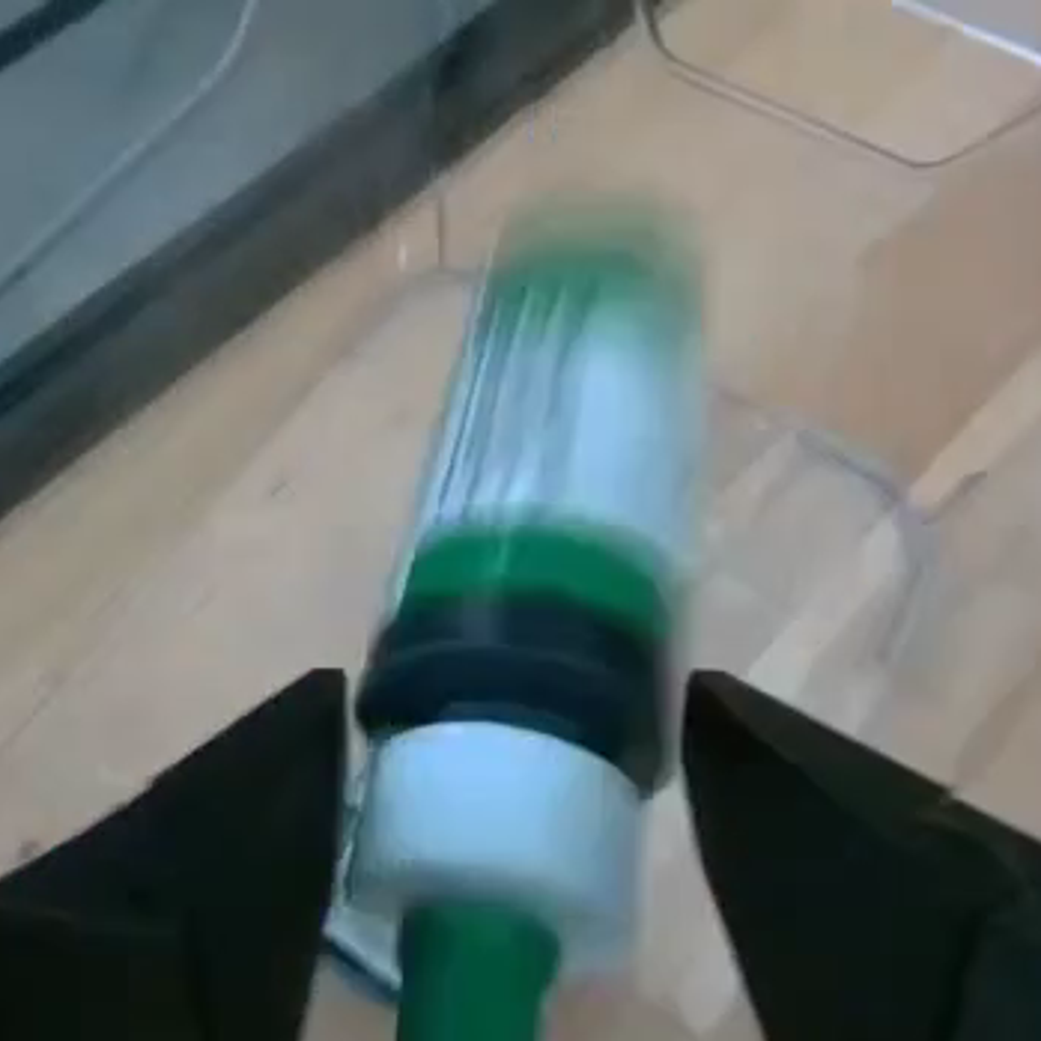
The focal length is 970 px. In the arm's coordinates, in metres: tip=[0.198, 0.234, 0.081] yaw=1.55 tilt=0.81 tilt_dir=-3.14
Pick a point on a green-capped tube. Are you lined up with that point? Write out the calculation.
Green-capped tube: pixel (541, 630)
Spot straight below the gripper: (512, 714)
Gap right in the image ≈ 0.002 m
Gap up in the image ≈ 0.003 m
Image right, in the arm's axes = (cos(yaw), sin(yaw)) = (cos(1.55), sin(1.55)) = (0.021, 1.000)
Image up, in the arm's axes = (-sin(yaw), cos(yaw)) = (-1.000, 0.021)
Move = gap right * image right + gap up * image up = 0.002 * (0.021, 1.000) + 0.003 * (-1.000, 0.021) = (-0.003, 0.002) m
New position = tip + move = (0.198, 0.234) + (-0.003, 0.002) = (0.195, 0.236) m
Distance to move = sqrt((-0.003)^2 + 0.002^2) = 0.004 m
Lined up (within 0.02 m)? 0.004 < 0.02, so yes
